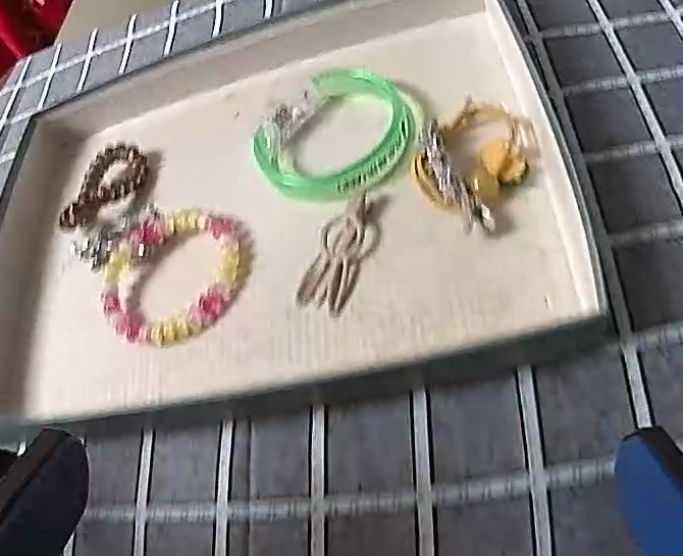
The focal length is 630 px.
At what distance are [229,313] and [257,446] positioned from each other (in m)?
0.061

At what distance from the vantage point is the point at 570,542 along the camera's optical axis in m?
0.183

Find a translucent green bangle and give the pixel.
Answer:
[336,148]

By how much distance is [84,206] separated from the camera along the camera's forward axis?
317 millimetres

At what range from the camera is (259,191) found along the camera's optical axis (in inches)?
11.74

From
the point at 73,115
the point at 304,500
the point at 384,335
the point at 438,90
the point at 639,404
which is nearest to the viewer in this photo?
the point at 639,404

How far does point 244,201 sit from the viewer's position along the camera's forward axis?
0.299 metres

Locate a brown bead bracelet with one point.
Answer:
(107, 189)

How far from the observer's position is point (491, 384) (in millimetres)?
219

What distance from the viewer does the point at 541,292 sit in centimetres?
22.9

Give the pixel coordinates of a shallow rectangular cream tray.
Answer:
(31, 377)

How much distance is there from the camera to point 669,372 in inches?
7.79

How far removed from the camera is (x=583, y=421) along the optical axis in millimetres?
201

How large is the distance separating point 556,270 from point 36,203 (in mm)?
298

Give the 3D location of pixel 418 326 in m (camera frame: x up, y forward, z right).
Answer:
(-0.019, 0.238, 0.029)

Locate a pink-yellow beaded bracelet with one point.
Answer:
(178, 275)

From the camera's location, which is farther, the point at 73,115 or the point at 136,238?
the point at 73,115

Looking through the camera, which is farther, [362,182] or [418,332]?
[362,182]

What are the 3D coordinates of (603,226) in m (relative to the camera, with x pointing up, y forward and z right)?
(0.020, 0.234, 0.104)

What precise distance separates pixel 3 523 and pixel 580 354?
0.191 metres

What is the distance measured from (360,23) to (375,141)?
0.081 metres
